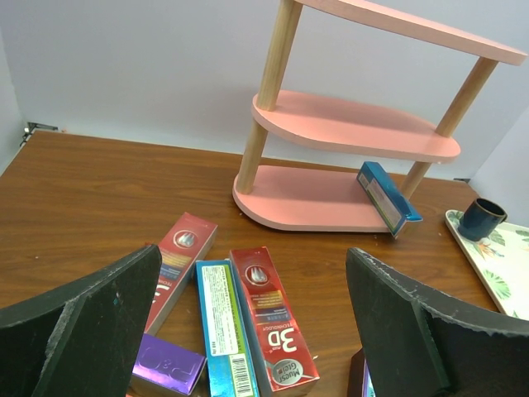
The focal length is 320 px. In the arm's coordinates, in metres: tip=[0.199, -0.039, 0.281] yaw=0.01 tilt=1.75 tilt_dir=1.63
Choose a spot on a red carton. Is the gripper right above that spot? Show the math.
Red carton: pixel (285, 368)
Where the gripper would land: below the image
Error right in the image: about 0.084 m
Error up in the image: about 0.063 m
Image right, in the arm's axes = (cos(yaw), sin(yaw)) = (cos(0.01), sin(0.01)) = (1.000, 0.010)
Image up, in the arm's axes = (-sin(yaw), cos(yaw)) = (-0.010, 1.000)
Move = error right * image right + error up * image up = 0.084 * (1.000, 0.010) + 0.063 * (-0.010, 1.000) = (0.083, 0.064) m
Goal = tip + move = (0.199, -0.039) + (0.083, 0.064) = (0.282, 0.025) m
Distance to move = sqrt(0.083^2 + 0.064^2) = 0.105 m
Lined up (within 0.02 m)? 0.105 >= 0.02, so no
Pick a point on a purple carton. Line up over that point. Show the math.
Purple carton: pixel (168, 370)
Where the gripper would land: below the image
Error right in the image: about -0.038 m
Error up in the image: about 0.044 m
Image right, in the arm's axes = (cos(yaw), sin(yaw)) = (cos(0.01), sin(0.01)) = (1.000, 0.010)
Image up, in the arm's axes = (-sin(yaw), cos(yaw)) = (-0.010, 1.000)
Move = error right * image right + error up * image up = -0.038 * (1.000, 0.010) + 0.044 * (-0.010, 1.000) = (-0.038, 0.044) m
Goal = tip + move = (0.199, -0.039) + (-0.038, 0.044) = (0.161, 0.005) m
Distance to move = sqrt((-0.038)^2 + 0.044^2) = 0.058 m
Lined up before moving (within 0.02 m)? 0.058 >= 0.02, so no
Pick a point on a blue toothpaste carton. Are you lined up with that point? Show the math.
Blue toothpaste carton: pixel (230, 367)
Where the gripper would land: below the image
Error right in the image: about 0.024 m
Error up in the image: about 0.059 m
Image right, in the arm's axes = (cos(yaw), sin(yaw)) = (cos(0.01), sin(0.01)) = (1.000, 0.010)
Image up, in the arm's axes = (-sin(yaw), cos(yaw)) = (-0.010, 1.000)
Move = error right * image right + error up * image up = 0.024 * (1.000, 0.010) + 0.059 * (-0.010, 1.000) = (0.023, 0.059) m
Goal = tip + move = (0.199, -0.039) + (0.023, 0.059) = (0.222, 0.020) m
Distance to move = sqrt(0.023^2 + 0.059^2) = 0.063 m
Lined up (within 0.02 m)? 0.063 >= 0.02, so no
